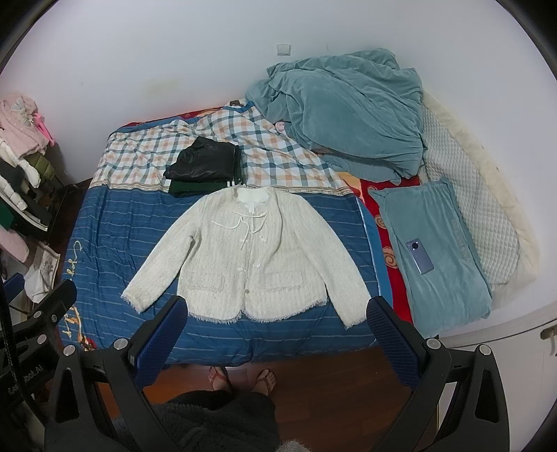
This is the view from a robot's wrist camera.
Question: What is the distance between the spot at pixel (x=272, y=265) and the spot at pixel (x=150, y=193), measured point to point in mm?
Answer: 820 mm.

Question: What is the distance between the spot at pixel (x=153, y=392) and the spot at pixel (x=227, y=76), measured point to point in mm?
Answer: 2362 mm.

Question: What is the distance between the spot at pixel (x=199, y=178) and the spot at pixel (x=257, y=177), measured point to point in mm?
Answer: 304 mm.

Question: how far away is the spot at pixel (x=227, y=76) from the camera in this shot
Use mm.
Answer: 1245 mm.

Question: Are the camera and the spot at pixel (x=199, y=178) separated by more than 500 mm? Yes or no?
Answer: Yes.

